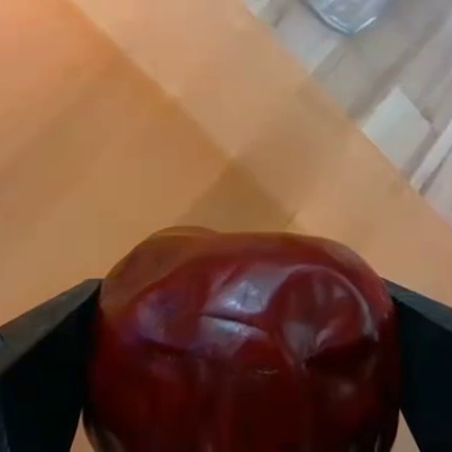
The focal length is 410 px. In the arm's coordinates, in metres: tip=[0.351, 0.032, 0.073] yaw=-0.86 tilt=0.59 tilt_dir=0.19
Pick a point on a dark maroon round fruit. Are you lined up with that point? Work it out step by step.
Dark maroon round fruit: pixel (242, 339)
Where the gripper would land: (238, 300)
Offset right in the image ≈ -0.014 m
Offset up in the image ≈ -0.007 m
Image right, in the arm's axes = (cos(yaw), sin(yaw)) = (cos(-0.86), sin(-0.86)) = (0.652, -0.758)
Image up, in the arm's axes = (-sin(yaw), cos(yaw)) = (0.758, 0.652)
Move = offset right × image right + offset up × image up = -0.014 × (0.652, -0.758) + (-0.007) × (0.758, 0.652) = (-0.014, 0.006) m
New position = tip + move = (0.351, 0.032) + (-0.014, 0.006) = (0.337, 0.038) m
Length of the move = √((-0.014)² + 0.006²) = 0.015 m
Lined up (within 0.02 m)? 0.015 < 0.02, so yes
